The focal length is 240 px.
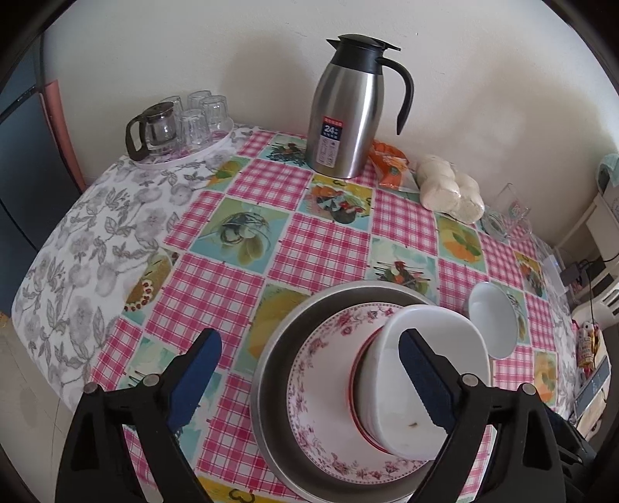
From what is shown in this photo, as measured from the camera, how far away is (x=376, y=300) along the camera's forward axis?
0.231m

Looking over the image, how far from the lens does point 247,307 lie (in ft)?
0.896

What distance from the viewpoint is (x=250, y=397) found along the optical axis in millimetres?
165

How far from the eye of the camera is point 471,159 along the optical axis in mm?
447

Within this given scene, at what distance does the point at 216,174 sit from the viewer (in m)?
0.398

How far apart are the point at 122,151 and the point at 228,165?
63.4cm

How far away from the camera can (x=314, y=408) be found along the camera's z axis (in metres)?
0.187

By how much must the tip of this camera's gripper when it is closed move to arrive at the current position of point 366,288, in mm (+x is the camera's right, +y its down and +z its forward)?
(58, -13, 102)

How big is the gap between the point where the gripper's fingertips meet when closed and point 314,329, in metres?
0.083

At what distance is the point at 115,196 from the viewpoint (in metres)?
0.349

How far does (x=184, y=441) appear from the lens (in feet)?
0.563

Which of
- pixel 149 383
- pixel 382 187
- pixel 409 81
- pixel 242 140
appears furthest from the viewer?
pixel 242 140

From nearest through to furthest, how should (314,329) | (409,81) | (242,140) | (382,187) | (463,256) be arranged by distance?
(314,329), (409,81), (463,256), (382,187), (242,140)

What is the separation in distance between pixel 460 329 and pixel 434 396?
10.6cm

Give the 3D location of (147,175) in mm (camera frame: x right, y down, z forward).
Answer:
(-337, -189, 389)

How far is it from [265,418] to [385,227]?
32.4cm

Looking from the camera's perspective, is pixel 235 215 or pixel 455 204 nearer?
pixel 235 215

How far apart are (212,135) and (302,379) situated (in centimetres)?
51.0

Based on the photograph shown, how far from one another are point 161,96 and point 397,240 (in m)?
0.775

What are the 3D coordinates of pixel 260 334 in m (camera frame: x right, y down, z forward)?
(-0.055, 0.077, 0.257)

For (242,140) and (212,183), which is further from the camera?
(242,140)

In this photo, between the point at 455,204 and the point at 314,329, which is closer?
the point at 314,329

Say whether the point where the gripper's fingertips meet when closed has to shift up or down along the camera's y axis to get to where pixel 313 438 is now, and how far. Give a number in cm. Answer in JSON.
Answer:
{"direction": "down", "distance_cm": 11.5}

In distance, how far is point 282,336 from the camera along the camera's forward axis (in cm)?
19.6

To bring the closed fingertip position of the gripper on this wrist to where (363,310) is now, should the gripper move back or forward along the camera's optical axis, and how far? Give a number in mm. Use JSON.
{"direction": "forward", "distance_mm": 96}

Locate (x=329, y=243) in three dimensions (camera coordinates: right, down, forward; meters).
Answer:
(0.031, -0.032, 0.341)

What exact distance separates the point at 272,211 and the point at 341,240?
11.6 cm
